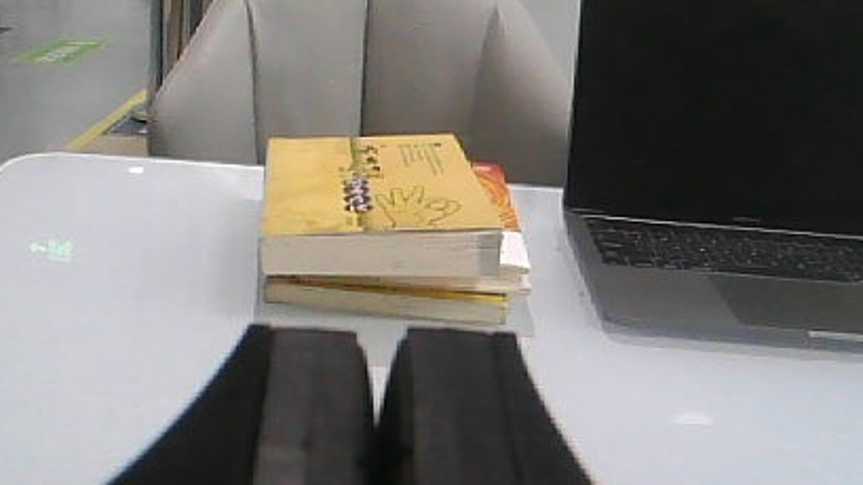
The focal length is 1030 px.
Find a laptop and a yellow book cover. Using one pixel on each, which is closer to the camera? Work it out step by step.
Laptop: at (762, 110), depth ≈ 82.3 cm
Yellow book cover: at (387, 203), depth ≈ 66.1 cm
Comparison: 66.1 < 82.3
Closer: yellow book cover
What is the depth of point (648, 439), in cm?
52.9
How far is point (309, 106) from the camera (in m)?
1.176
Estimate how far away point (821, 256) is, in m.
0.774
